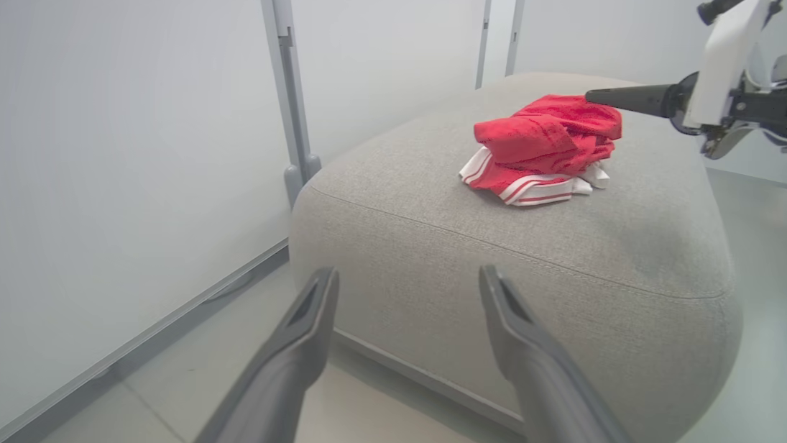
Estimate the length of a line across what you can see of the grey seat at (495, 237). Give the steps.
True span: about 51.2 cm
Endpoints: (301, 194), (733, 290)
Apparent span = sqrt((733 - 301)^2 + (290 - 194)^2) = 443 px
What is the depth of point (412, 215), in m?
0.416
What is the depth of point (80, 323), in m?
0.503
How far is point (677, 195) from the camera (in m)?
0.416
